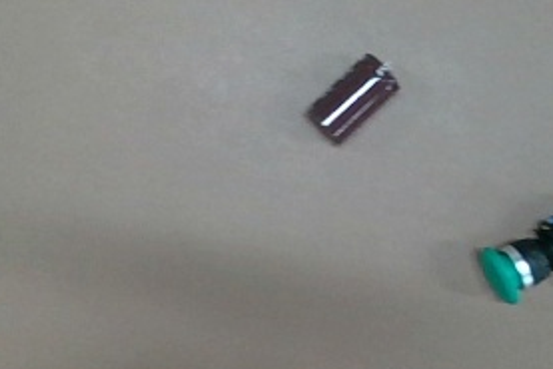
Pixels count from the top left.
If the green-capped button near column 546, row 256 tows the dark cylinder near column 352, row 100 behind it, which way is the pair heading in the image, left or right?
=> right
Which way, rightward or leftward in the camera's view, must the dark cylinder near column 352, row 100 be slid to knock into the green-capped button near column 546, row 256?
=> rightward
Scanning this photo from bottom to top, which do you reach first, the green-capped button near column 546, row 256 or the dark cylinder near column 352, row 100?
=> the green-capped button
